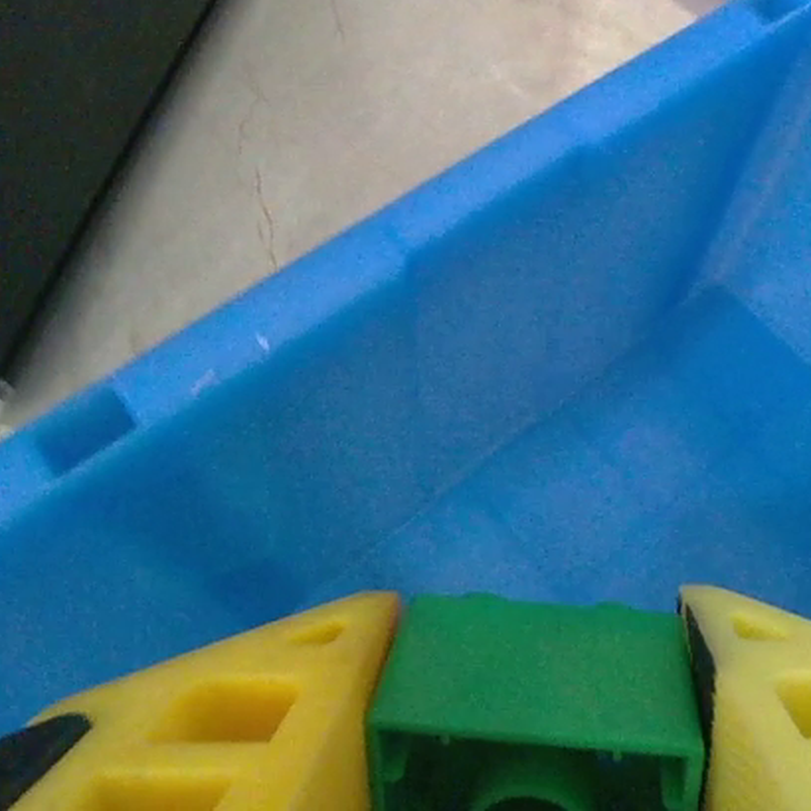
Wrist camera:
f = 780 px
### Turning the image 90 degrees clockwise, in which half would the blue tray located at (790, 321) land, top or bottom?
bottom

### If the camera were level and pointing due south, would the green lego located at (542, 707) be toward the west or east?
west

